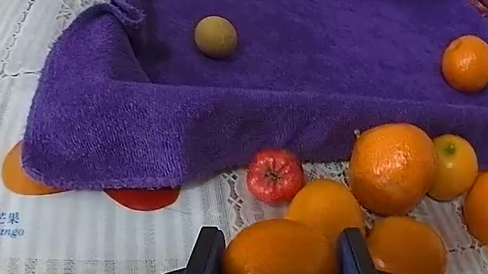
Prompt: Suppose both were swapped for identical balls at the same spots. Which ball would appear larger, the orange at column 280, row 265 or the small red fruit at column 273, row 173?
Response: The orange.

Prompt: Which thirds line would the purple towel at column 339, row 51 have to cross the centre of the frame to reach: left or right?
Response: Left.

